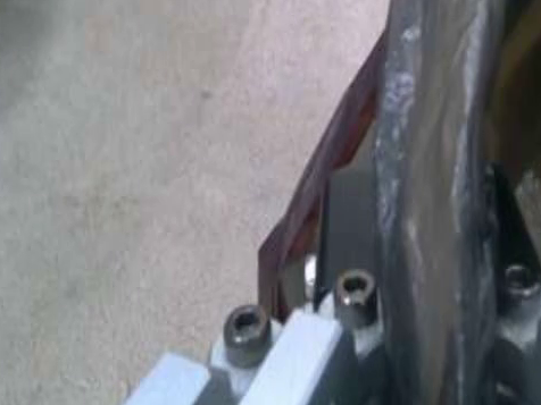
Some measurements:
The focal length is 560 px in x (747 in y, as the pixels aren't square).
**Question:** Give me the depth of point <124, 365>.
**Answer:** 42.8 cm

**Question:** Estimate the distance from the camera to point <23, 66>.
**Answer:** 53.1 cm

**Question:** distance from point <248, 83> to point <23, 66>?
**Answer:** 20.1 cm

